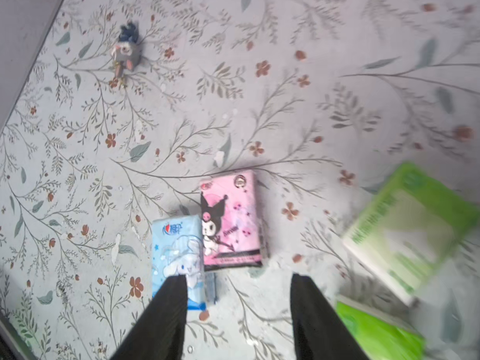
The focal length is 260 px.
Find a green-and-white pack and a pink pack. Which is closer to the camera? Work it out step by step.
Green-and-white pack: pixel (402, 236), depth ≈ 17.2 cm
Pink pack: pixel (229, 200), depth ≈ 22.3 cm
Comparison: 17.2 < 22.3
Closer to the camera: green-and-white pack
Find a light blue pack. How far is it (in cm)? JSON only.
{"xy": [177, 233], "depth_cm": 23.7}
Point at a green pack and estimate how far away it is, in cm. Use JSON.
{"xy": [389, 341], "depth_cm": 16.3}
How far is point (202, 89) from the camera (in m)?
0.296
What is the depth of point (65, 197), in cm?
34.0
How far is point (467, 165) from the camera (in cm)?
19.0
